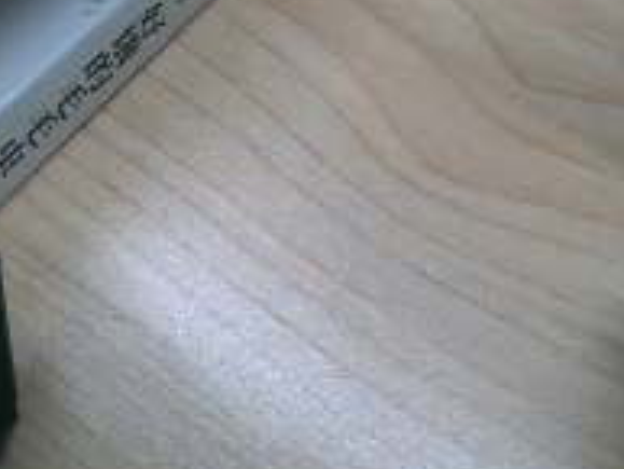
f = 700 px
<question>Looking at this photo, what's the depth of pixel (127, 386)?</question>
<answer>9.9 centimetres</answer>
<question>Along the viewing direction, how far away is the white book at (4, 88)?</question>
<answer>10.3 centimetres</answer>
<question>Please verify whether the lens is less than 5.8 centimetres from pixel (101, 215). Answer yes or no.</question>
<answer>no</answer>
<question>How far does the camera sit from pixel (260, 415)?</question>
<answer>9.8 centimetres</answer>
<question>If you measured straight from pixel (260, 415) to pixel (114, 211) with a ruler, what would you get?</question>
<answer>4.0 centimetres</answer>
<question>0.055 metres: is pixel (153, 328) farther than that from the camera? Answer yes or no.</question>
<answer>yes</answer>
